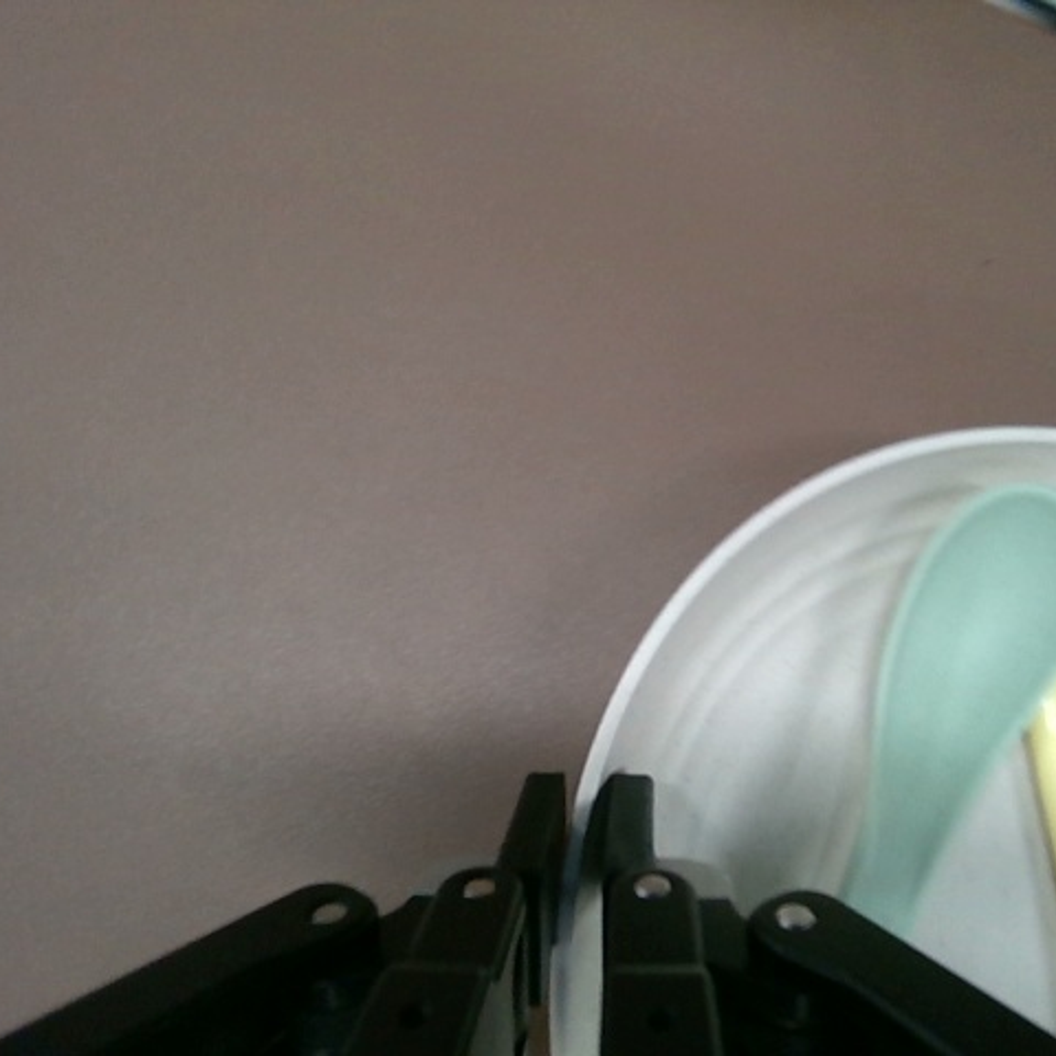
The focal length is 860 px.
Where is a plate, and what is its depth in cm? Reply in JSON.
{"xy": [744, 698], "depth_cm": 18.6}
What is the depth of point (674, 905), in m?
0.117
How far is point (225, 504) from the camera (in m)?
0.197
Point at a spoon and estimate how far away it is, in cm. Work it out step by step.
Pixel: (997, 599)
Endpoints: (883, 659), (1018, 737)
Size in the image = √((1018 − 883)² + (737 − 659)²) = 156 px
Actual size ≈ 3.4 cm
Distance = focal length × actual size / size in the image = 860 × 3.4 / 156 = 18.7 cm
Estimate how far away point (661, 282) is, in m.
0.219
